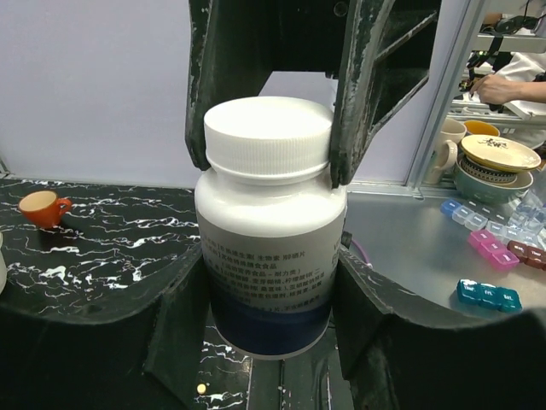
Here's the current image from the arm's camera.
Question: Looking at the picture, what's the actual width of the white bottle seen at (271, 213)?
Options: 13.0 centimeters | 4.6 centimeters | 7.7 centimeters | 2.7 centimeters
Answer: 4.6 centimeters

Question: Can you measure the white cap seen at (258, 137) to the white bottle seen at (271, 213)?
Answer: 2.1 centimeters

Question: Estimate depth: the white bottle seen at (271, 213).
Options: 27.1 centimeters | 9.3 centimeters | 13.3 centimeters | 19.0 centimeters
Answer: 9.3 centimeters

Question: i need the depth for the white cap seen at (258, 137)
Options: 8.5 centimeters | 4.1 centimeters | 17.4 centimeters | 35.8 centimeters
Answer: 8.5 centimeters

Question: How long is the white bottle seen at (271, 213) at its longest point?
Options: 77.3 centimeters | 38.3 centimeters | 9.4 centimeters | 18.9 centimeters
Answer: 9.4 centimeters

